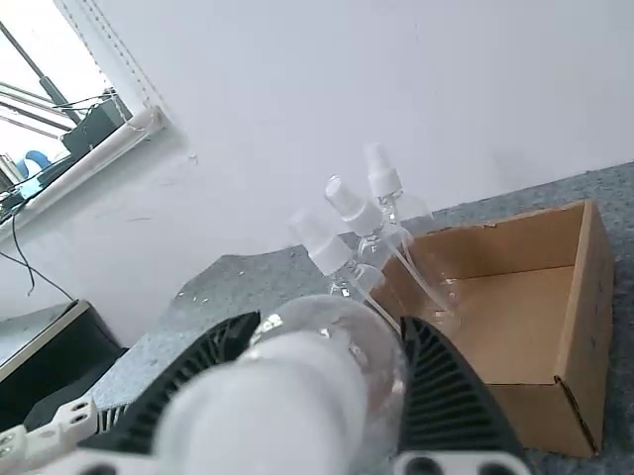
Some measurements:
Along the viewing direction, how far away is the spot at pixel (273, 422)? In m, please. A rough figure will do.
0.09 m
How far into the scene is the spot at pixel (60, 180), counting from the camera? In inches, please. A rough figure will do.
31 in
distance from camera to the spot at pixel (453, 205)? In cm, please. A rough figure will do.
50 cm
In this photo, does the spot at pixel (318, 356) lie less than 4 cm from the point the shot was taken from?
no
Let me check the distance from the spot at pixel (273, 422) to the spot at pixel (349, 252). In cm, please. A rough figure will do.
19 cm
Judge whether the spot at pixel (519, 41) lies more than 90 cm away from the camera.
no
